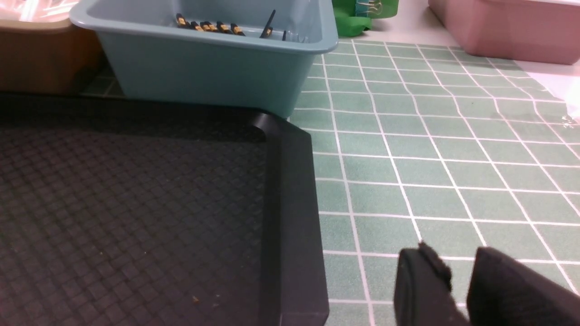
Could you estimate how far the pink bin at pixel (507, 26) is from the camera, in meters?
approximately 0.593 m
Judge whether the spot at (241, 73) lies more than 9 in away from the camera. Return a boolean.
true
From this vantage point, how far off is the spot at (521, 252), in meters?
approximately 0.311 m
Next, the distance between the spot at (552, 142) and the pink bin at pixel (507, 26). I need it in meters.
approximately 0.233 m
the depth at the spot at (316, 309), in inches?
approximately 8.8 in
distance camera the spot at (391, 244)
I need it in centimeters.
approximately 30.6 cm
